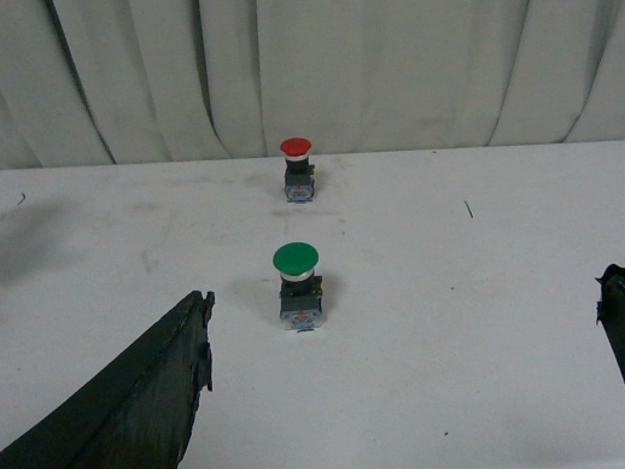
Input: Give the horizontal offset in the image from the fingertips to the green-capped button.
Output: 5.2 centimetres to the left to line up with the green-capped button.
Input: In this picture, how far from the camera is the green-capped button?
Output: Close to 40.4 centimetres.
